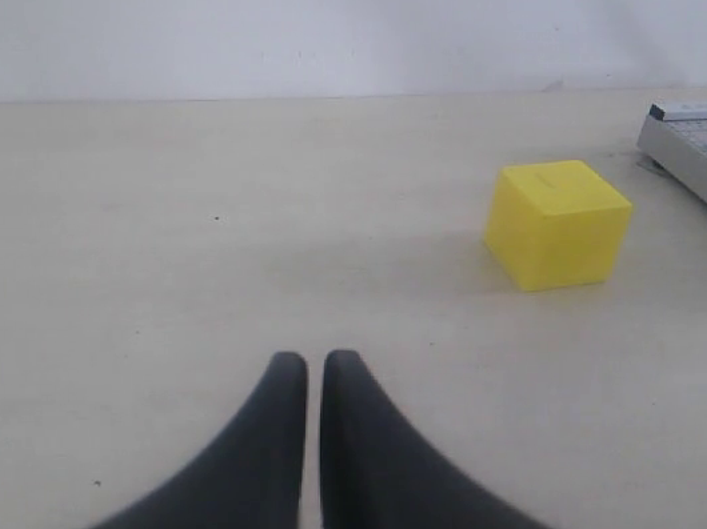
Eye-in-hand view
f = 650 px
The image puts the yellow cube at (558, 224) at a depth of forty centimetres.
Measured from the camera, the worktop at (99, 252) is forty-four centimetres away.
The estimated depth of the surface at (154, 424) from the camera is thirty-two centimetres.
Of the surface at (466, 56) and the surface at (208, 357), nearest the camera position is the surface at (208, 357).
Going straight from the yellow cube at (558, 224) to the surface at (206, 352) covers twenty-two centimetres.
